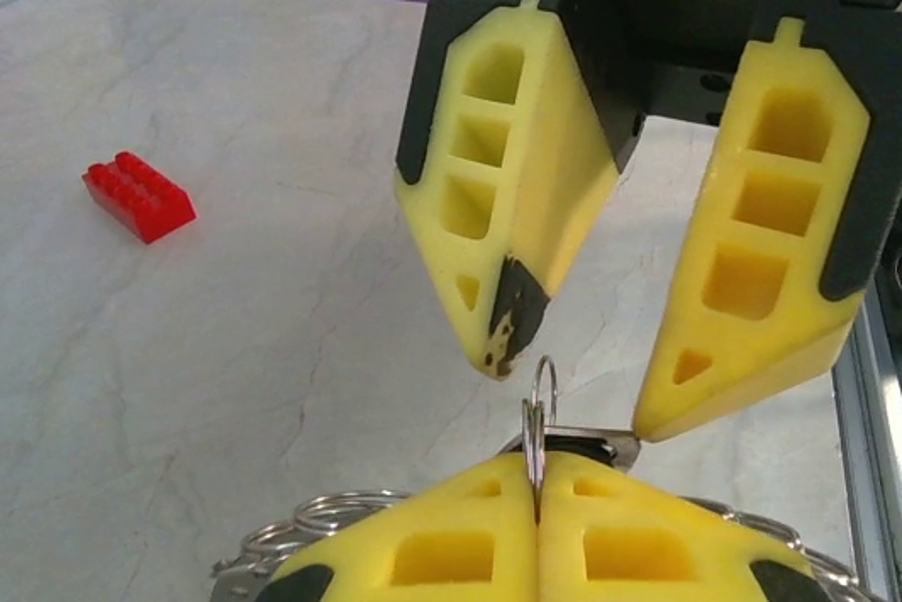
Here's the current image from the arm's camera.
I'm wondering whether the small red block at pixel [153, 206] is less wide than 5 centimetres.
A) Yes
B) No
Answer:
A)
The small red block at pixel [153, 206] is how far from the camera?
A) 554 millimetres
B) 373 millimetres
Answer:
B)
